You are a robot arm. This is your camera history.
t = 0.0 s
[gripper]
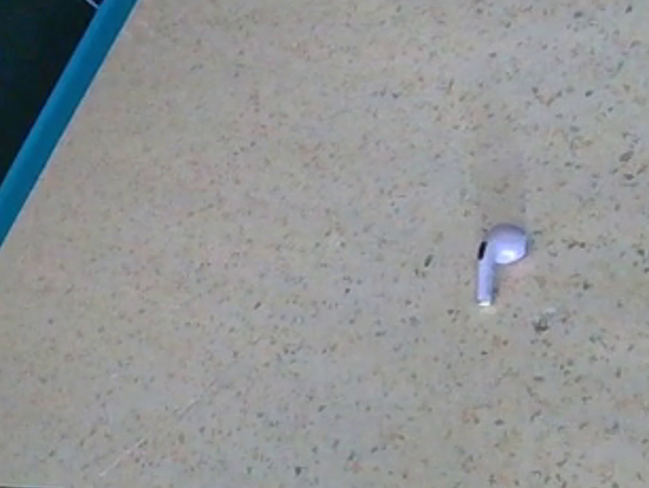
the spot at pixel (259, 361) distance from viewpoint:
39.6 centimeters.
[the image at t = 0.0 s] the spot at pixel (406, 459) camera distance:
32.0 centimeters.
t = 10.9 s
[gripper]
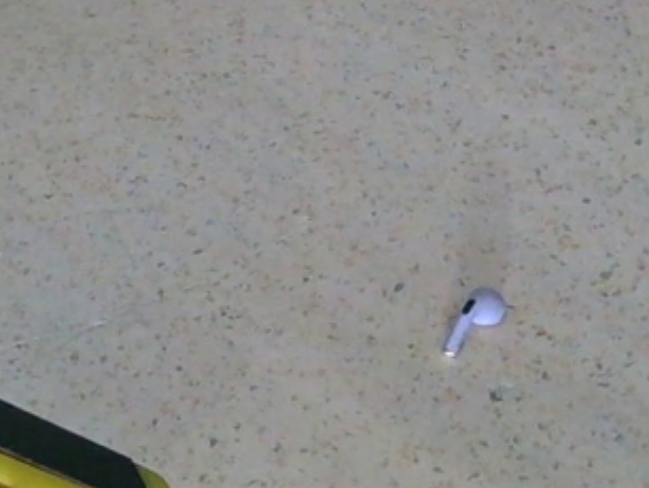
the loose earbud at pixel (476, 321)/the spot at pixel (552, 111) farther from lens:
The spot at pixel (552, 111).
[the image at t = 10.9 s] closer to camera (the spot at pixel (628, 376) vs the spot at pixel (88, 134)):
The spot at pixel (628, 376).
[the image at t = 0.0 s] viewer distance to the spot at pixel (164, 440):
40.7 centimeters.
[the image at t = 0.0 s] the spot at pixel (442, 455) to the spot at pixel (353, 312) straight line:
8.6 centimeters.
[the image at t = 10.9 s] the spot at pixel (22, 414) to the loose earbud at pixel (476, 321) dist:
26.8 centimeters.
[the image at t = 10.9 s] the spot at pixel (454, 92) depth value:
43.3 centimeters.
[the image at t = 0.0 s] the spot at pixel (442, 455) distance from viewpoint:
31.2 centimeters.
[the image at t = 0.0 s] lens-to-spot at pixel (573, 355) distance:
30.3 centimeters.
